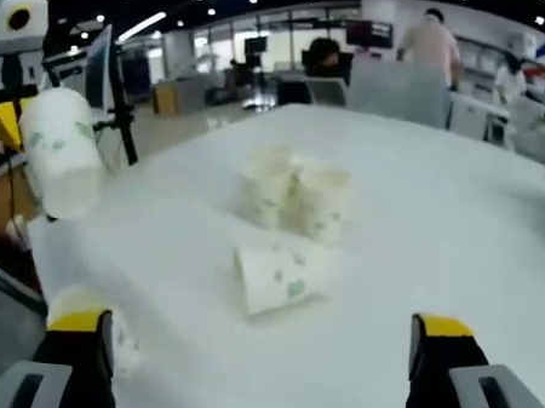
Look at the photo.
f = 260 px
Q: From the image, estimate how long the cup at <322, 187> really is.
[A] 4.7 centimeters
[B] 9.9 centimeters
[C] 21.2 centimeters
[D] 45.3 centimeters
A: B
